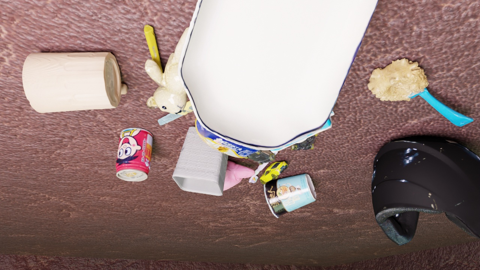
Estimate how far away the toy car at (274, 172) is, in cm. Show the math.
Edges: (262, 183), (284, 161)
Actual size across the view ≈ 8.2 cm
Size in pixels = sqrt((284 - 262)^2 + (183 - 161)^2) = 31 px
Focal length ≈ 340 px
Distance = focal length * actual size / size in pixels = 340 * 8.2 / 31 = 89.9 cm
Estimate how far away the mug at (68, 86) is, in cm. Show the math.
Edges: (23, 88), (126, 85)
Actual size across the view ≈ 15.2 cm
Size in pixels = sqrt((126 - 23)^2 + (88 - 85)^2) = 103 px
Distance = focal length * actual size / size in pixels = 340 * 15.2 / 103 = 50.2 cm
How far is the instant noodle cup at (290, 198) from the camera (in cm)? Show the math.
Edges: (266, 202), (312, 182)
Actual size across the view ≈ 13.9 cm
Size in pixels = sqrt((312 - 266)^2 + (202 - 182)^2) = 50 px
Distance = focal length * actual size / size in pixels = 340 * 13.9 / 50 = 94.5 cm
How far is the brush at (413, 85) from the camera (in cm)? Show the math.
Edges: (367, 84), (473, 120)
Actual size across the view ≈ 18.9 cm
Size in pixels = sqrt((473 - 367)^2 + (120 - 84)^2) = 112 px
Distance = focal length * actual size / size in pixels = 340 * 18.9 / 112 = 57.4 cm
